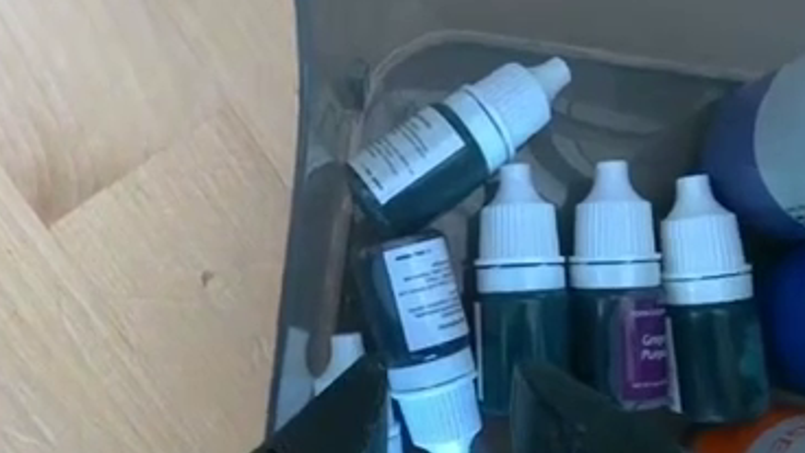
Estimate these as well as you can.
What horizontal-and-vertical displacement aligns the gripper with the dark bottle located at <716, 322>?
Right 5.1 centimetres, up 0.1 centimetres
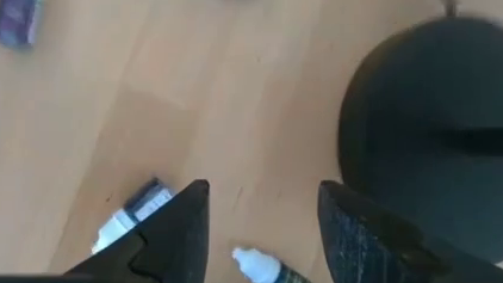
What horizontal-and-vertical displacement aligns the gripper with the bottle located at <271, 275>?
Right 1.5 centimetres, down 8.6 centimetres
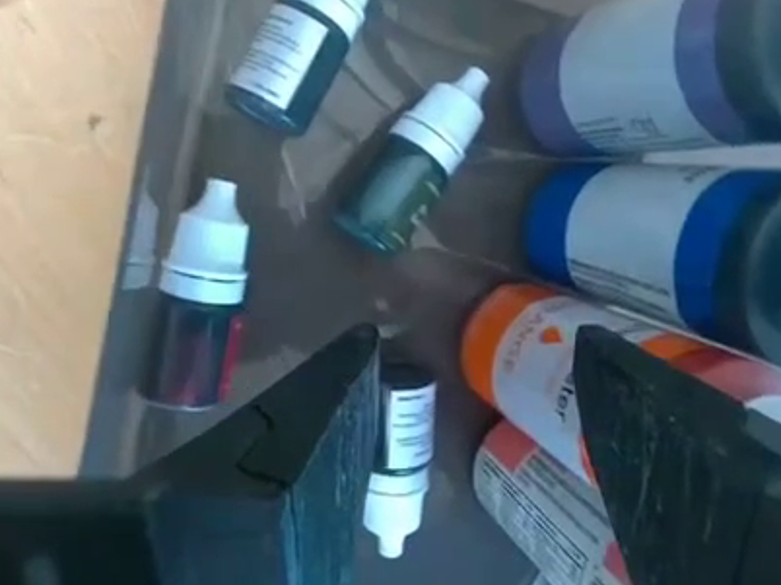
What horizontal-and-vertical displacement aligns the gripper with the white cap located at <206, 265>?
Left 5.4 centimetres, up 0.8 centimetres
